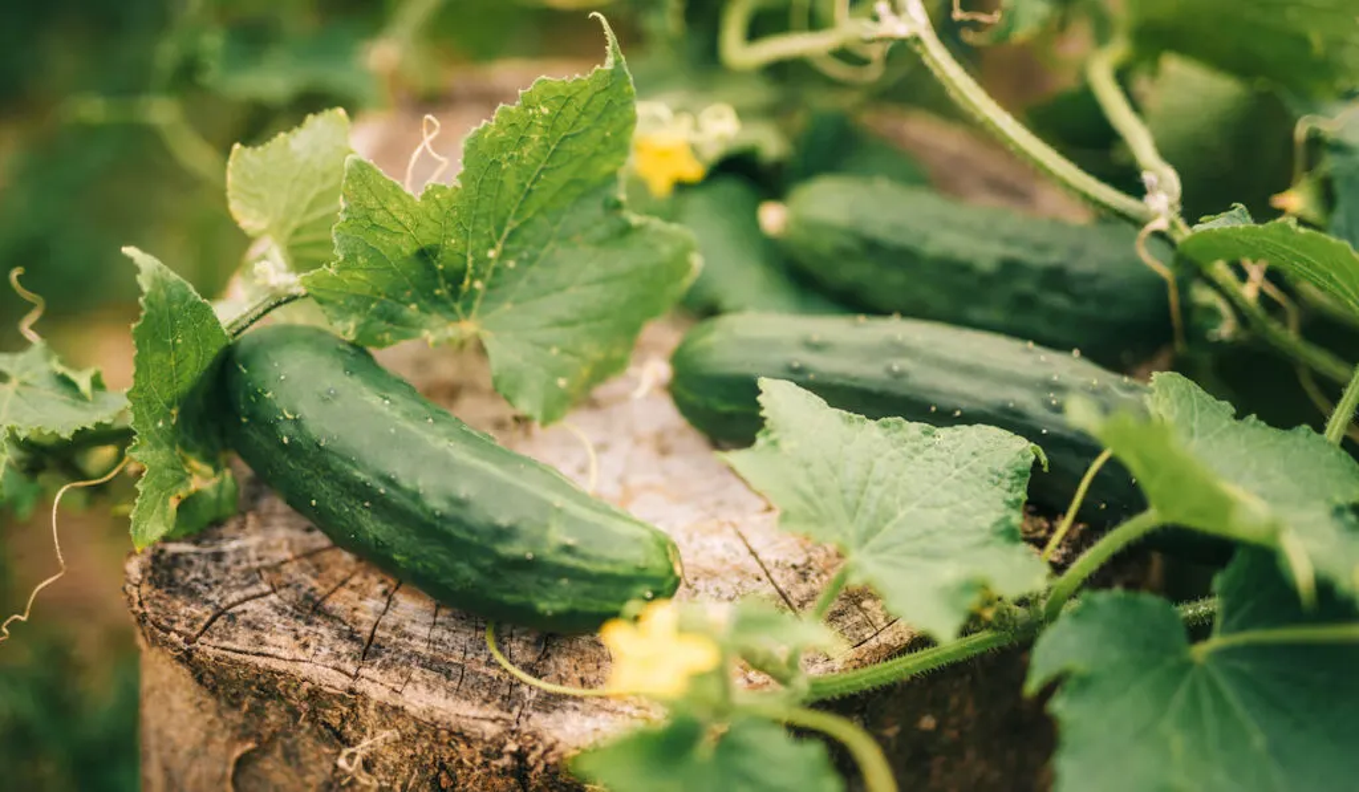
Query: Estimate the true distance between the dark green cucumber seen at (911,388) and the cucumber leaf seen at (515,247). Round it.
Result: 0.11 m.
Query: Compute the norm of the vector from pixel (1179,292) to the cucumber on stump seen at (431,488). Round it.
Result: 0.21 m.
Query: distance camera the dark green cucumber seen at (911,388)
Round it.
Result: 0.37 m.
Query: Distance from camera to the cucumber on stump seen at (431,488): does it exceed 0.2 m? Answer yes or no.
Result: Yes.
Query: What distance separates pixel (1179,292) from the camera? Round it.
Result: 0.40 m.
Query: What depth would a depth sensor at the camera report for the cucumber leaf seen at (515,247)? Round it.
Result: 0.36 m.
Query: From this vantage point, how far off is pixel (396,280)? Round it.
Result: 0.35 m.
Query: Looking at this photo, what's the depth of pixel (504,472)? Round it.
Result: 0.33 m.
